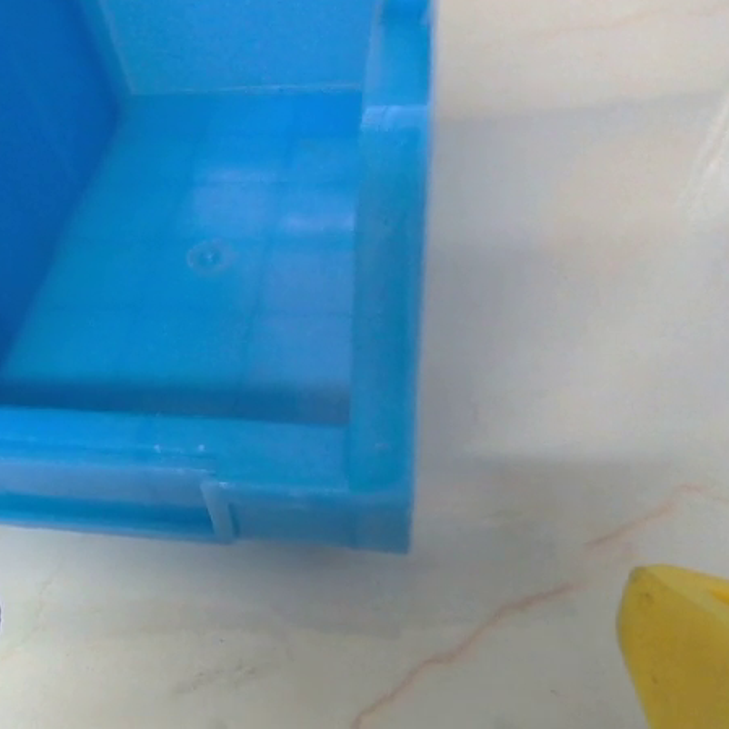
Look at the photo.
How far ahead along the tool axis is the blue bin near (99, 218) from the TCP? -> The remaining forward travel before the fingers are even with the blue bin near (99, 218) is 7.3 in.
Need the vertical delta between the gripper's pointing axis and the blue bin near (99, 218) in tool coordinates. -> Seen from the wrist camera, the blue bin near (99, 218) sits off the gripper axis vertically, at 0.4 in up.
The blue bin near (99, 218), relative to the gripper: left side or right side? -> The lateral correction needed for the blue bin near (99, 218) is to the left.
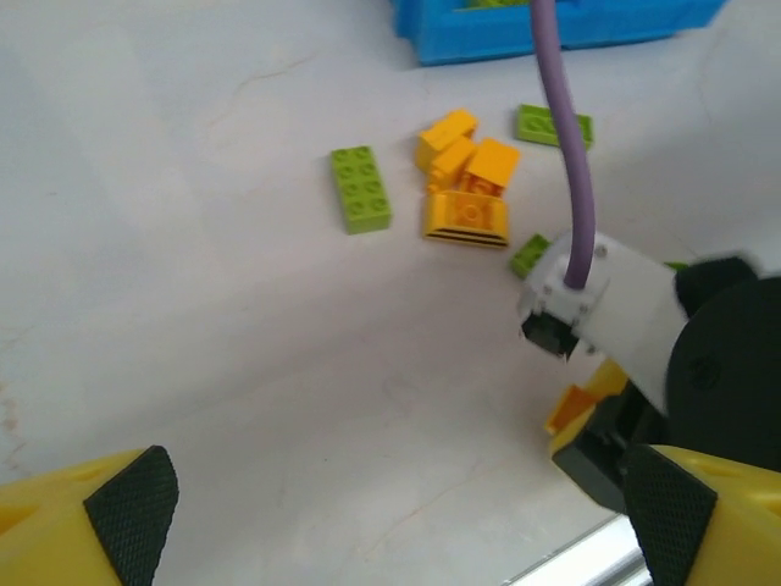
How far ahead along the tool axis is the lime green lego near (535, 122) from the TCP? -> The remaining forward travel before the fingers are even with the lime green lego near (535, 122) is 14.2 in.
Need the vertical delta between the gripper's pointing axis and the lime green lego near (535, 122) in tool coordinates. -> Seen from the wrist camera, the lime green lego near (535, 122) sits off the gripper axis vertically, at 1.0 in up.
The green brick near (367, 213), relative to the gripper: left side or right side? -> The lateral correction needed for the green brick near (367, 213) is to the left.
